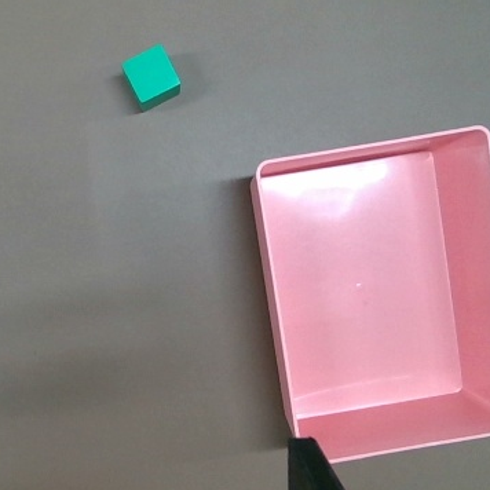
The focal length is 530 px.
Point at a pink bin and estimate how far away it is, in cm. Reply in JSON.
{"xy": [381, 233], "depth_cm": 63.1}
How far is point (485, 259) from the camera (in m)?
0.572
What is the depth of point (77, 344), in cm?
64.4
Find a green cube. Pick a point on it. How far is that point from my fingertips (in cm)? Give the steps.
Where the fingertips would meet: pixel (132, 446), depth ≈ 16.4 cm
Green cube: pixel (150, 72), depth ≈ 57.5 cm
Ahead = object depth - fingertip depth = 57.5 - 16.4 = 41.1 cm
Right of the fingertips ≈ -0.7 cm
Down from the fingertips ≈ -25.5 cm
Total distance = √(ahead² + right² + down²) = √(41.1² + (-0.7)² + (-25.5)²) = 48.4 cm
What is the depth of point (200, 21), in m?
0.614
